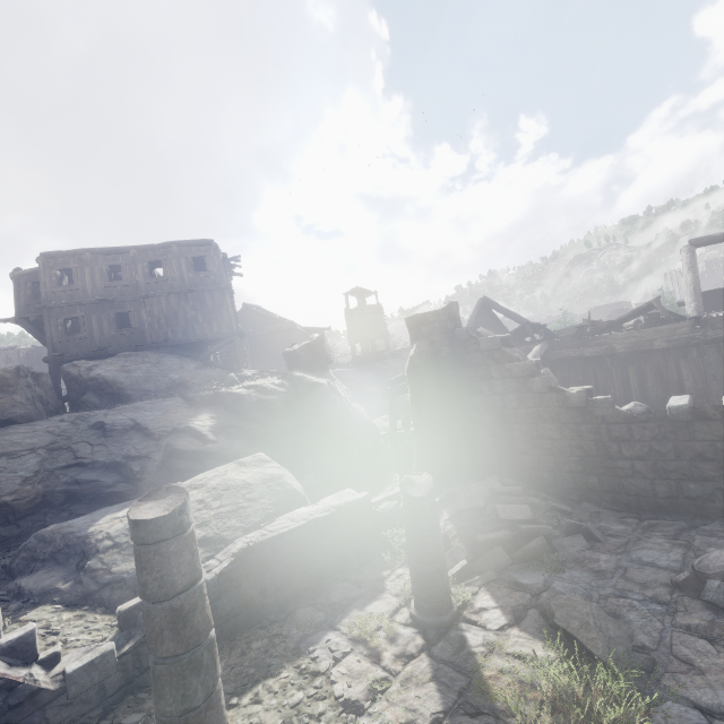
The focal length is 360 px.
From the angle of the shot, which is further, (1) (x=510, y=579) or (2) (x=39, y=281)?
(2) (x=39, y=281)

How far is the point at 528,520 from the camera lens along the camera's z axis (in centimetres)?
762

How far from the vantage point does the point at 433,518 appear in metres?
5.77

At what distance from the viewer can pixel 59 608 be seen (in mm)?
6797

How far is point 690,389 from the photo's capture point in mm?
11859

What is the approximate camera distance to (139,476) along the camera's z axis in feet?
38.9

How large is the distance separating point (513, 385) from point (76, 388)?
18988 mm

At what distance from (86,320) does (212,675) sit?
21916 millimetres

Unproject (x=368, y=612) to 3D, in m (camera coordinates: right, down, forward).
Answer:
(0.11, 4.30, 6.22)

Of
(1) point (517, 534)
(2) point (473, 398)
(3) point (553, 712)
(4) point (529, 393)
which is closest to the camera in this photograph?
(3) point (553, 712)

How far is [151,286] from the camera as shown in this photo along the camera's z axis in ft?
68.2

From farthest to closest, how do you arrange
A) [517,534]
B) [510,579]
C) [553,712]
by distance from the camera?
[517,534]
[510,579]
[553,712]

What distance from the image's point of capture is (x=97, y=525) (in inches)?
336

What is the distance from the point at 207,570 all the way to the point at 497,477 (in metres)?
7.03

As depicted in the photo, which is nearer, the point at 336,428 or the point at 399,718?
the point at 399,718

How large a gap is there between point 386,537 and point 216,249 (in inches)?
772

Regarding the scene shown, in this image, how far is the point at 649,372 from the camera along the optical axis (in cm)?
1259

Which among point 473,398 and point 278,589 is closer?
point 278,589

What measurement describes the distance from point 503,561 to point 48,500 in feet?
41.8

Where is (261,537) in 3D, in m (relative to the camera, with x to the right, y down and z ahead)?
(-1.87, 3.29, 6.77)

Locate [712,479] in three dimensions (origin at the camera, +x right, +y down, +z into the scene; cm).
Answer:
(696, 233, 720)

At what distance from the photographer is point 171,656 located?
3.19 m

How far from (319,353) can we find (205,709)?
16.6m
